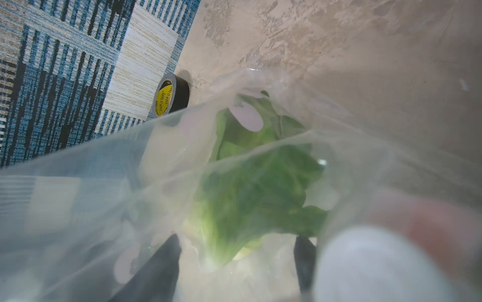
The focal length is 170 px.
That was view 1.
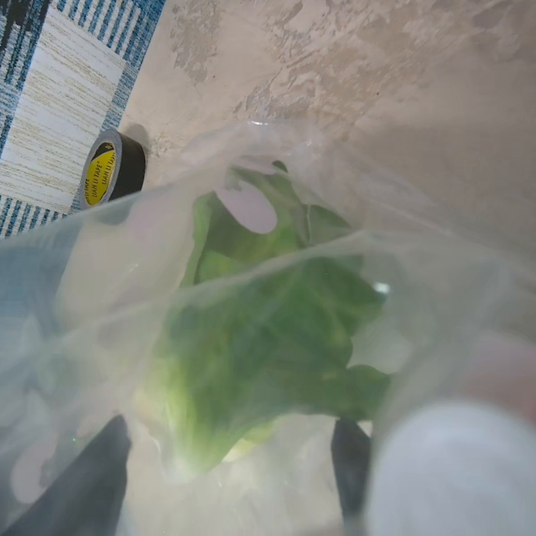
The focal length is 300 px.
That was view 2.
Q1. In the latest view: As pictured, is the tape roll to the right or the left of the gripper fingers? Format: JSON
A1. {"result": "left"}

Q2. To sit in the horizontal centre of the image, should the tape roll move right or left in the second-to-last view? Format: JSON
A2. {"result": "right"}

